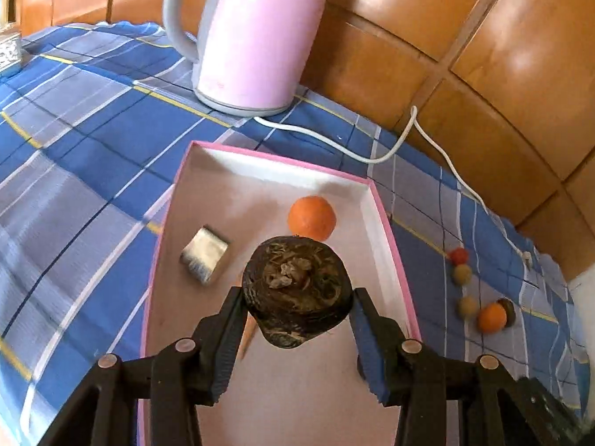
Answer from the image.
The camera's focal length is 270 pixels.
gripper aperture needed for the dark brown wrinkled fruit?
4.4 cm
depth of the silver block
16.0 cm
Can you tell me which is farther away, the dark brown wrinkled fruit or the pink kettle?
the pink kettle
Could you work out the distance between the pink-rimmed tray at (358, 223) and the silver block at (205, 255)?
16.0 cm
